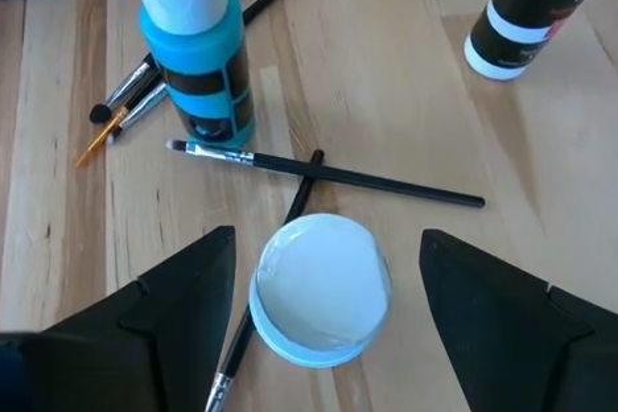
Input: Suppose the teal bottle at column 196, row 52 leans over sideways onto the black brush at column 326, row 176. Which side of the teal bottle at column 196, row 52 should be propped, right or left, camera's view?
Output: Right
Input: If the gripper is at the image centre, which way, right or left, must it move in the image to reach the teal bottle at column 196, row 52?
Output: Left
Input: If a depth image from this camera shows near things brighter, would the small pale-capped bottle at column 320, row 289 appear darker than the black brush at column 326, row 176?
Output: No
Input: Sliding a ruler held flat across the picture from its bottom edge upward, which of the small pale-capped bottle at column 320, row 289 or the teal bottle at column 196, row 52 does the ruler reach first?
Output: The small pale-capped bottle
